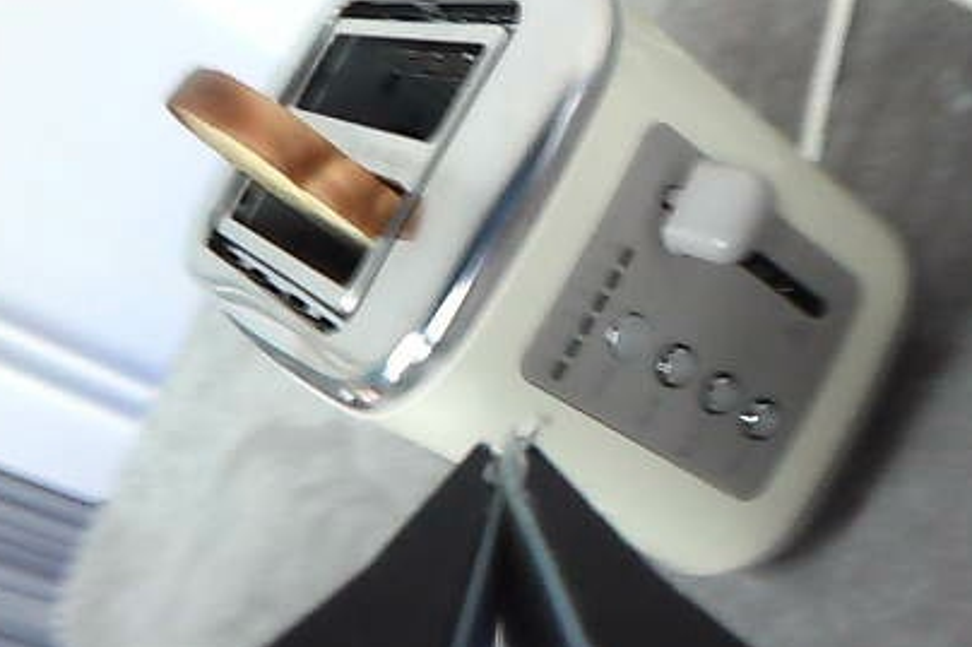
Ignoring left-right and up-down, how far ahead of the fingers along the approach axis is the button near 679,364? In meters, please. about 0.176 meters
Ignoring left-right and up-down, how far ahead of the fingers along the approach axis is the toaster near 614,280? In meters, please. about 0.169 meters
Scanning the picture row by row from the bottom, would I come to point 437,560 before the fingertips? yes
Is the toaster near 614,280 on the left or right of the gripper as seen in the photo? right
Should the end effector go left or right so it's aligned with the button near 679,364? right
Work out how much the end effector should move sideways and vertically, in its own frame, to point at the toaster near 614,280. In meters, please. 0.026 meters to the right / 0.046 meters down
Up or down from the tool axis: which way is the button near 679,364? down
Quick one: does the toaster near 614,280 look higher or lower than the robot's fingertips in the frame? higher
